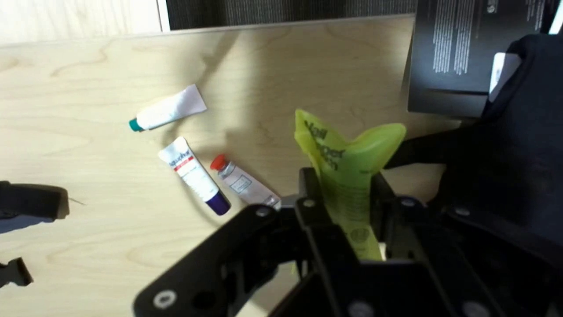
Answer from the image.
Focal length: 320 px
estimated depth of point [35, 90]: 29.8 cm
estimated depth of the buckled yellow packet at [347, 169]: 15.3 cm
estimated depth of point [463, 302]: 7.2 cm
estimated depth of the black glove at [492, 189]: 26.7 cm
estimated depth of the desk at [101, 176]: 32.8 cm
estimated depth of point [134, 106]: 30.0 cm
